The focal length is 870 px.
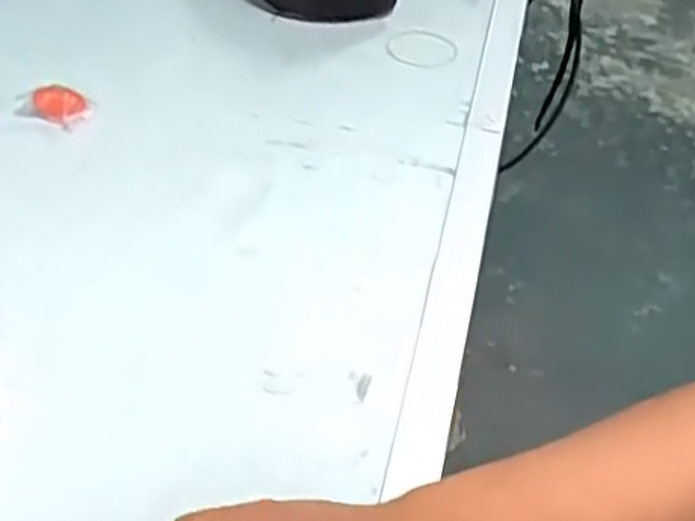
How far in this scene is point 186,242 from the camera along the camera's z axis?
1.629 ft

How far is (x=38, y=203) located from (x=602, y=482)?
14.31 inches

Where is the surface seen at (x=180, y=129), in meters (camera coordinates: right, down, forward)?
(-0.112, -0.088, 0.580)

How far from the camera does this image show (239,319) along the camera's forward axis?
1.521 feet

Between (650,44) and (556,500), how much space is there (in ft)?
6.12

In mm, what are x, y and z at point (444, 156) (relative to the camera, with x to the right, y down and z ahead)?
(62, -67, 560)

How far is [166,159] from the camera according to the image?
0.56 m

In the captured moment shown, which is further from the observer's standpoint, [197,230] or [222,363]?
[197,230]

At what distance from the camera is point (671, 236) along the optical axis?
150.6 cm

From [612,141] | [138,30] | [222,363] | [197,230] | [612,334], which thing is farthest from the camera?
[612,141]

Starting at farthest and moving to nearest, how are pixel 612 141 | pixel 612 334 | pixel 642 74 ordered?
pixel 642 74, pixel 612 141, pixel 612 334

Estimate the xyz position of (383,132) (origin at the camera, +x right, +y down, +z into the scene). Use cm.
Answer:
(2.3, -8.4, 57.2)

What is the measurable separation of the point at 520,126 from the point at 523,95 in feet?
0.38

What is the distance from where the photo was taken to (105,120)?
1.943ft

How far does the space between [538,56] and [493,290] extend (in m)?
0.82

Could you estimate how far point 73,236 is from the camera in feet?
1.66

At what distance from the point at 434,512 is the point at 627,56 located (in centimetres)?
179.6

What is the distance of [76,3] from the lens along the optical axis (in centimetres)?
68.9

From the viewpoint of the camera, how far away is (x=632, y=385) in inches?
49.04

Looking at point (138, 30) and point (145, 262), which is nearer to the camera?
point (145, 262)

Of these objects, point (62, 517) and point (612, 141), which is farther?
point (612, 141)

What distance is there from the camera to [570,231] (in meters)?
1.54

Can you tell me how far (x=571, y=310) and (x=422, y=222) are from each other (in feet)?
2.93
